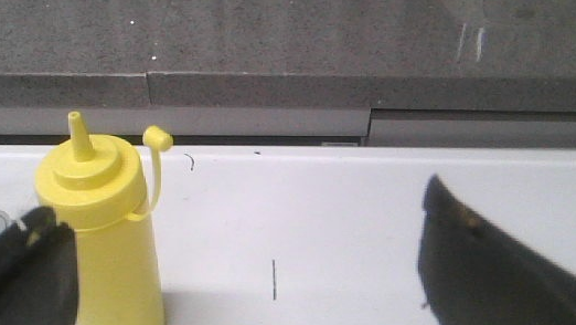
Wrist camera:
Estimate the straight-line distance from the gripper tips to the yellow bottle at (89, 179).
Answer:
Around 7.7 inches
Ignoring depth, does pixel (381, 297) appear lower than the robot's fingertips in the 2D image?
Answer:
Yes
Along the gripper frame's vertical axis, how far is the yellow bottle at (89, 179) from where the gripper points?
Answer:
3.0 inches down
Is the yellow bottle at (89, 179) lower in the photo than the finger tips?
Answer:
No
